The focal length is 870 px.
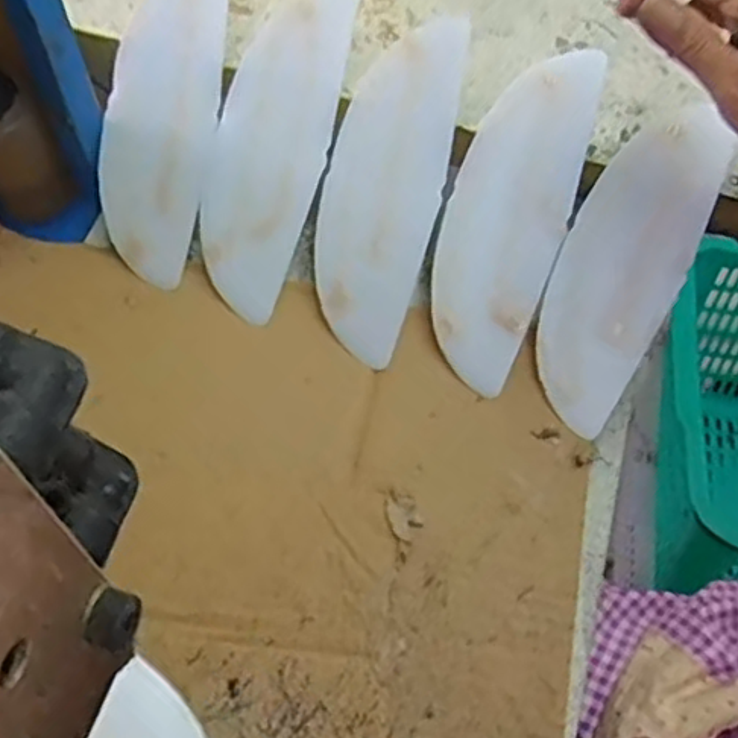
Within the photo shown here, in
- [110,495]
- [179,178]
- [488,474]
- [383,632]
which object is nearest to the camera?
[110,495]

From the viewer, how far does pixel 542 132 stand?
0.54 meters

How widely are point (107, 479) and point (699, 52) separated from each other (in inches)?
13.61

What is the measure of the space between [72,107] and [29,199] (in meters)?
0.07

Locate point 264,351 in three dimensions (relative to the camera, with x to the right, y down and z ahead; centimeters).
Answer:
(-6.4, -1.1, 53.3)

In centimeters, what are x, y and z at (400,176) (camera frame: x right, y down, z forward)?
(2.0, -12.1, 54.0)

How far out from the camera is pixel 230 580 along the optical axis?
1.497 ft

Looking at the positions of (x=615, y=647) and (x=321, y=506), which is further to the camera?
(x=615, y=647)

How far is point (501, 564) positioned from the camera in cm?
46.6

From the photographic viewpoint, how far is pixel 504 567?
1.525 ft

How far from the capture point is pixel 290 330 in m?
0.54

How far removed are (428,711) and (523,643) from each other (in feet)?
0.19

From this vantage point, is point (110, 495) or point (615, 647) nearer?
point (110, 495)

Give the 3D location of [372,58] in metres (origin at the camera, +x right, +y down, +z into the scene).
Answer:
(0.002, -0.202, 0.556)

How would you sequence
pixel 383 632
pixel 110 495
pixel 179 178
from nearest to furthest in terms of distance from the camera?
pixel 110 495, pixel 383 632, pixel 179 178

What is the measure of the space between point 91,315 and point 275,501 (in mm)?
174

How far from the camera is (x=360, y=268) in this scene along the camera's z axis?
539 millimetres

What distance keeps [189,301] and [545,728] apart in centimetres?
31.8

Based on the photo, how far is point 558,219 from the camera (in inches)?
20.79

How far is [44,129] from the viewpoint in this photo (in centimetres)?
52.9

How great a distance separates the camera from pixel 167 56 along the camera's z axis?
559mm

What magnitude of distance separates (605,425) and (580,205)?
0.14m

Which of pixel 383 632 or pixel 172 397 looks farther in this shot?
pixel 172 397
